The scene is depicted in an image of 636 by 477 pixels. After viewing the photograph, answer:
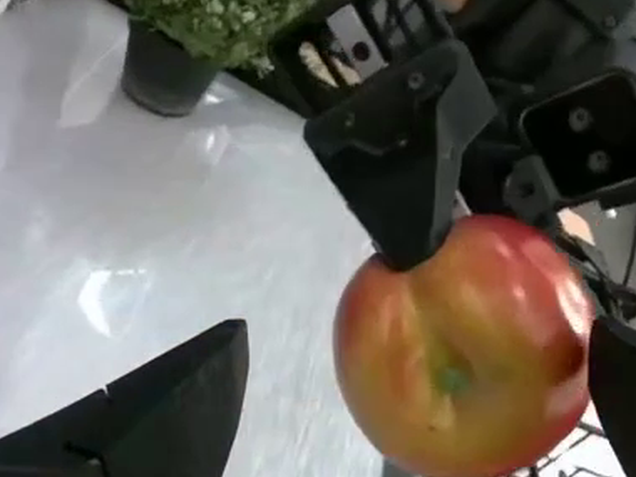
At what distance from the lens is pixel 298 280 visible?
17.52 inches

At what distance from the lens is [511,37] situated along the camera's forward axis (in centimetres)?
21.8

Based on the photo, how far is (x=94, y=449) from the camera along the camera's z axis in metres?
0.063

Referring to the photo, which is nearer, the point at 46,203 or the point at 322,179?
the point at 46,203

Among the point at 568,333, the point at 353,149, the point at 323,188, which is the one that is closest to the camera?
the point at 568,333

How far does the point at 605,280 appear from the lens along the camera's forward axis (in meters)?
0.681

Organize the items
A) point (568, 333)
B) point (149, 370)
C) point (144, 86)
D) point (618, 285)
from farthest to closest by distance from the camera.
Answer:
1. point (618, 285)
2. point (144, 86)
3. point (568, 333)
4. point (149, 370)

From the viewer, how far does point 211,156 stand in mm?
490

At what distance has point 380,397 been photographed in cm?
12.5

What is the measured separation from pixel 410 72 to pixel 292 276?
0.302 m

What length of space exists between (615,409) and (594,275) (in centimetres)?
67.3

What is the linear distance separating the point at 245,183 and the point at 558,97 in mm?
331

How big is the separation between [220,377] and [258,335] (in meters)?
0.305

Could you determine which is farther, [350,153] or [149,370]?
[350,153]

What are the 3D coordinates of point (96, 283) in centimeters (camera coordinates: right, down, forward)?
(-13.6, 2.8, 35.9)

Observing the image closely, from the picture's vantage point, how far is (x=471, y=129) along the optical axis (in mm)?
152

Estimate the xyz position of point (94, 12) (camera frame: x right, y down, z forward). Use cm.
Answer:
(-20.3, -20.7, 53.8)

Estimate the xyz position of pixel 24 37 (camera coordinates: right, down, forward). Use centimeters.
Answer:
(-23.2, -16.0, 47.2)

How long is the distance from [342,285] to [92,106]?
243 millimetres

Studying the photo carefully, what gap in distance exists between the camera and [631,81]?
0.180m

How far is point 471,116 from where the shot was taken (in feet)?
0.505

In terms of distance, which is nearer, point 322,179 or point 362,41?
point 362,41

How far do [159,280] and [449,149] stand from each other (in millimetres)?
286
